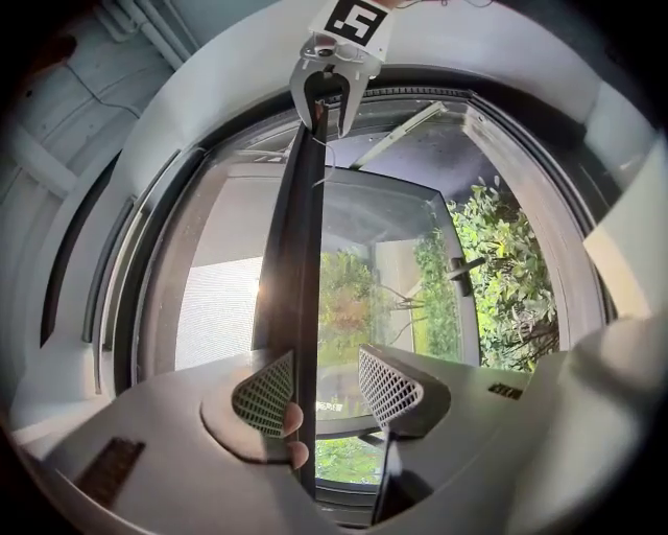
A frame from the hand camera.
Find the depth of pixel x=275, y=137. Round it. About 14 inches.
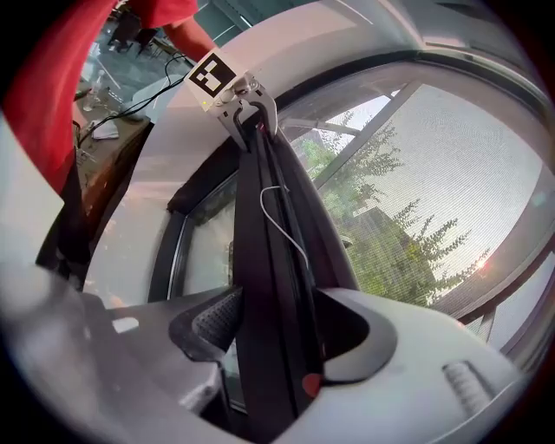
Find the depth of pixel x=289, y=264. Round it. About 4 inches.
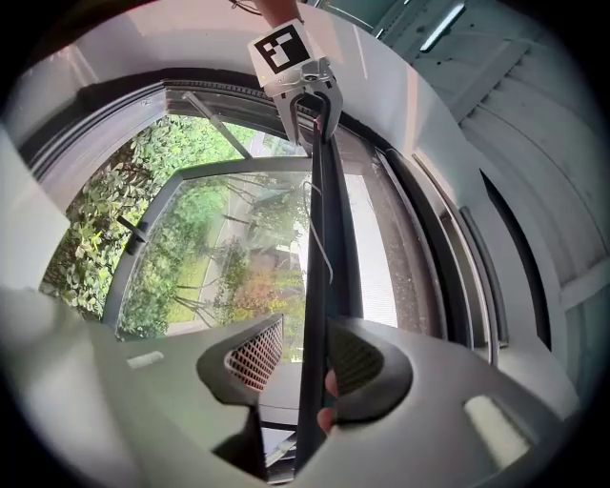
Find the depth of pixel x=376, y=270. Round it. About 12 inches.
